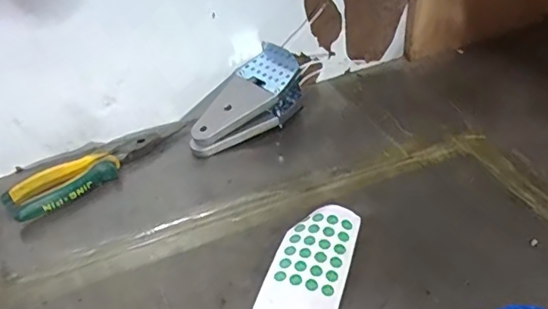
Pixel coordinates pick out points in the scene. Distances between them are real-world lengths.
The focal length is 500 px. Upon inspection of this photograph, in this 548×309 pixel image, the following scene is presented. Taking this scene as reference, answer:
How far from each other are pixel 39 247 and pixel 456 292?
0.363 meters

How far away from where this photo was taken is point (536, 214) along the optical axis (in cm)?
45.1

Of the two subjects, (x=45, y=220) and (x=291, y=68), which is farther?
(x=291, y=68)

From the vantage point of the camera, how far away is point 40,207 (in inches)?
18.94

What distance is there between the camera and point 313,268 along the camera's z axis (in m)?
0.404

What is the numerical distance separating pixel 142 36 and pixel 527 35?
1.636ft

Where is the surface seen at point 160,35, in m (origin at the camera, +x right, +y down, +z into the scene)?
(-0.120, -0.125, 0.532)

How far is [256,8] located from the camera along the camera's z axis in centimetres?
57.4

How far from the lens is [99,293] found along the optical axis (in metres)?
0.411

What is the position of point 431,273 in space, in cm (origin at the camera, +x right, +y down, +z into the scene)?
(12.8, 9.7, 41.0)

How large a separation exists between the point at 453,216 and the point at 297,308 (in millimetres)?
173

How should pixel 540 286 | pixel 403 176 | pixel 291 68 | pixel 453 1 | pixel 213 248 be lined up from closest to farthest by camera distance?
1. pixel 540 286
2. pixel 213 248
3. pixel 403 176
4. pixel 291 68
5. pixel 453 1

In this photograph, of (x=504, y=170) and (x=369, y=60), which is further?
(x=369, y=60)

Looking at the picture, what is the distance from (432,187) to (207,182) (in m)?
0.223

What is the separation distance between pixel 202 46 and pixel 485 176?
32.6 cm

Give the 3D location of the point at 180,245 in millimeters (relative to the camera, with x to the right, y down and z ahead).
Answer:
(-84, 82, 449)

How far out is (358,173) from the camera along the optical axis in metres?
0.508

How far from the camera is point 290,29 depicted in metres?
0.598

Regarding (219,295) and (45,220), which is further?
(45,220)

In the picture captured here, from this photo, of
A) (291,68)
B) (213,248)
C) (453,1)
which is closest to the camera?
(213,248)

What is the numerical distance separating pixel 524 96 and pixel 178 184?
1.389 ft

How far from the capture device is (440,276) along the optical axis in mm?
408

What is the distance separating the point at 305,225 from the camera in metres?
0.437
